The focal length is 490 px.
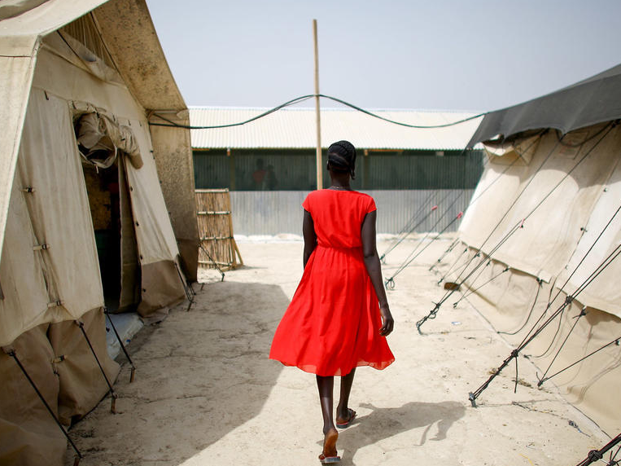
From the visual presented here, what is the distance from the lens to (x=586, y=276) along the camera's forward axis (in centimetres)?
436

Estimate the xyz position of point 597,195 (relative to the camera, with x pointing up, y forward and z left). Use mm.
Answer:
(386, 4855, -2936)

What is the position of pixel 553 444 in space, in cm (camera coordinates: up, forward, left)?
(-143, 317, -165)

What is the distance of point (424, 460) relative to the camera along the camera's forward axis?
2996 millimetres

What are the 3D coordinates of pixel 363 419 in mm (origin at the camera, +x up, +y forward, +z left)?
(-1395, 3561, -396)

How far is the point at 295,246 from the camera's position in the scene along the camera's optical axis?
44.2 feet

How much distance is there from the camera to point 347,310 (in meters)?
2.96

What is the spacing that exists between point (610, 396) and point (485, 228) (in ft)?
13.9

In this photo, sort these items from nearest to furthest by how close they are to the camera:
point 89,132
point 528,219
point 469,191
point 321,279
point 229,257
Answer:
point 321,279 < point 89,132 < point 528,219 < point 229,257 < point 469,191

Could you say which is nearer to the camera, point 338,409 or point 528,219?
point 338,409

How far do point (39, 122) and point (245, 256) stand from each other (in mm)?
8218

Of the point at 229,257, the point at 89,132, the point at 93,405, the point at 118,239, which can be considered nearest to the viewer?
the point at 93,405

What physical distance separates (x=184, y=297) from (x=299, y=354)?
4.48m

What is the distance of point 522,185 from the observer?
22.2ft

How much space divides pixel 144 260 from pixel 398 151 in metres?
10.9

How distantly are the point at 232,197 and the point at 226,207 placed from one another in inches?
204

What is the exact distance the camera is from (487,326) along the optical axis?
595 centimetres

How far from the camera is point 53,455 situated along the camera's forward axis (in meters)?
2.86

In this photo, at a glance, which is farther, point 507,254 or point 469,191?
point 469,191

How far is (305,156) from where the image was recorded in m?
15.2

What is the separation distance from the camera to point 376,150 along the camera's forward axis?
15300 mm

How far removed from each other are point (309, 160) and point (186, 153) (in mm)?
7635

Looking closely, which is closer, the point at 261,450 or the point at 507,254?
the point at 261,450
